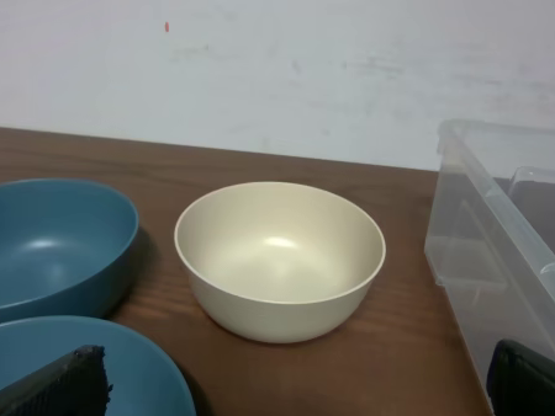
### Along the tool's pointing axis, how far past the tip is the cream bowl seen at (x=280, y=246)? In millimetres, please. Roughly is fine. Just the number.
268

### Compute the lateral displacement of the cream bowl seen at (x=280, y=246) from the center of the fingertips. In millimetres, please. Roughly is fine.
9 left

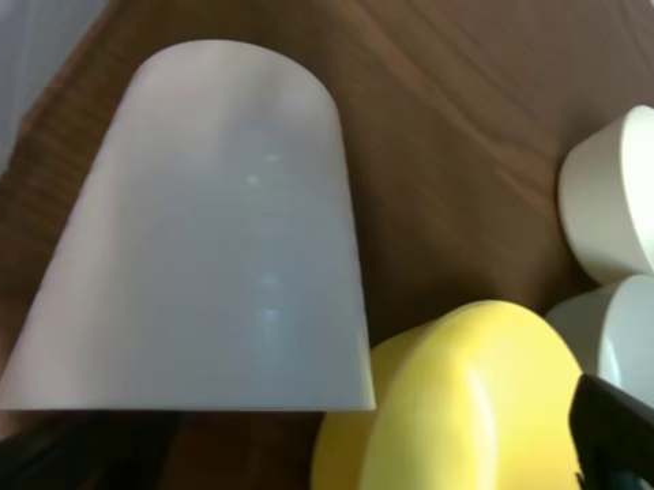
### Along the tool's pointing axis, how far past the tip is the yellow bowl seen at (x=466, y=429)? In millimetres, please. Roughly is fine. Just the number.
70

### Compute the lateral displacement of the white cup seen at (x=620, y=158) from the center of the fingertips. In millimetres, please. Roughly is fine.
134 right

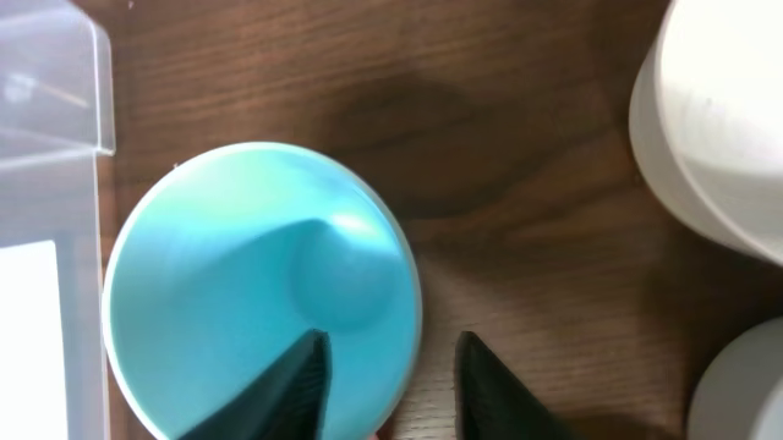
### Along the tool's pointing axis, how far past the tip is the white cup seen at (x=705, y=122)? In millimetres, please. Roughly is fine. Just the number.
84

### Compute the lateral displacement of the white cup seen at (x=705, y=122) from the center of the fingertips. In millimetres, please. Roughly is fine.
123 right

